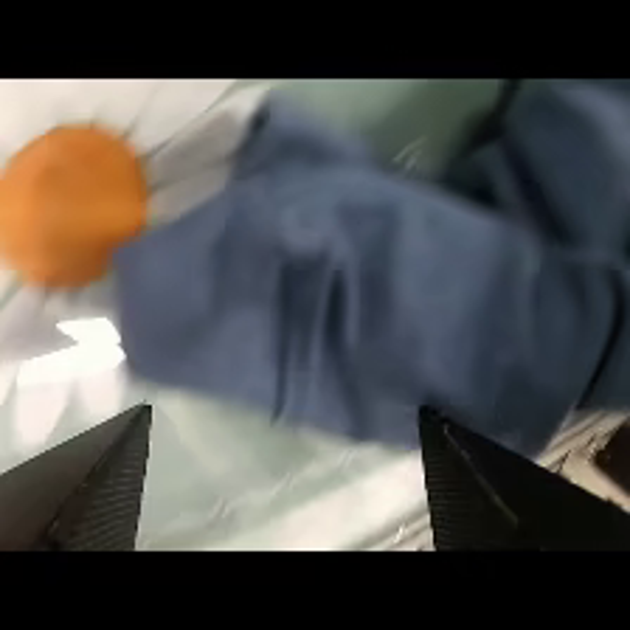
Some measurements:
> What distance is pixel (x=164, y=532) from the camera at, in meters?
0.228 meters
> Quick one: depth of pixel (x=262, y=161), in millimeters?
177 millimeters
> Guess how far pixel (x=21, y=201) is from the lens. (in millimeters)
139 millimeters
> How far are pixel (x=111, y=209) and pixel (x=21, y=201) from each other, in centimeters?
2.1 centimeters
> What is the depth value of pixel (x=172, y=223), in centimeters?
16.6 centimeters
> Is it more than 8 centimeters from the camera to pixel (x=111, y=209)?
yes
